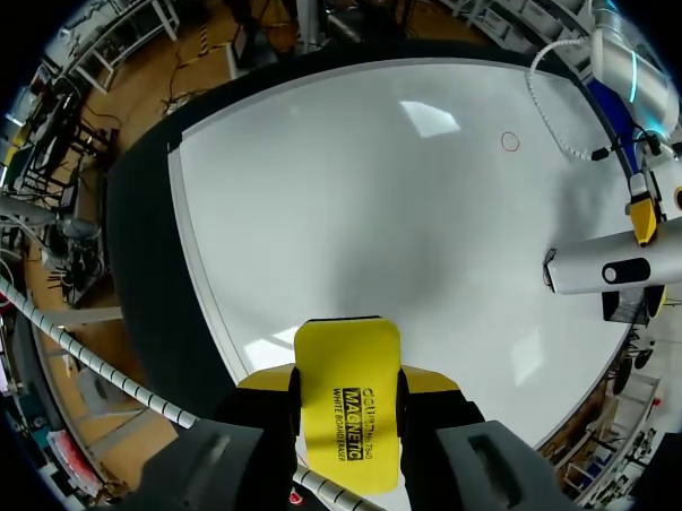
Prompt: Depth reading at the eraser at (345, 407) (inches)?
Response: Depth: 3.4 in.

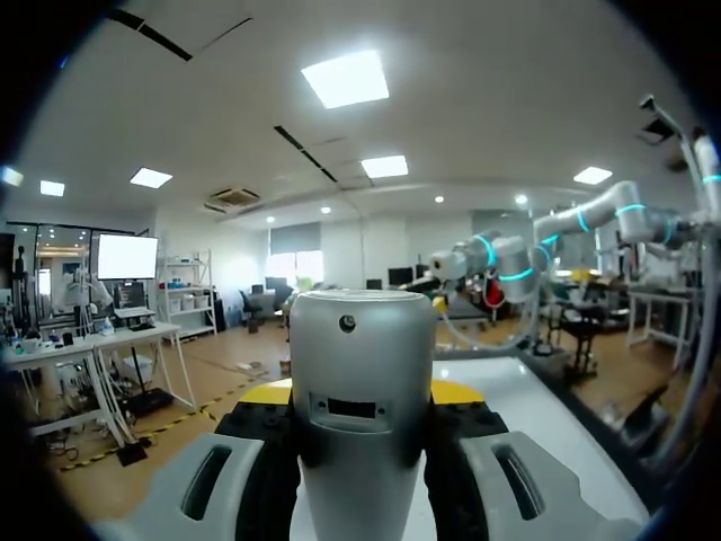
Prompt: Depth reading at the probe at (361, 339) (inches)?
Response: Depth: 2.7 in.

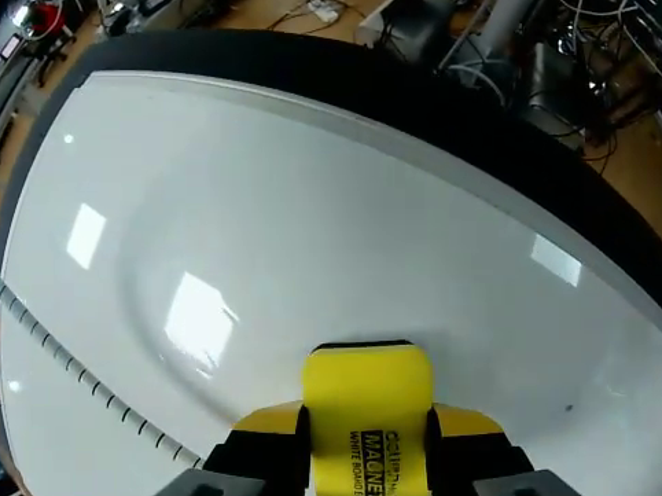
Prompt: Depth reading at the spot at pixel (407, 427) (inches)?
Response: Depth: 3.2 in.

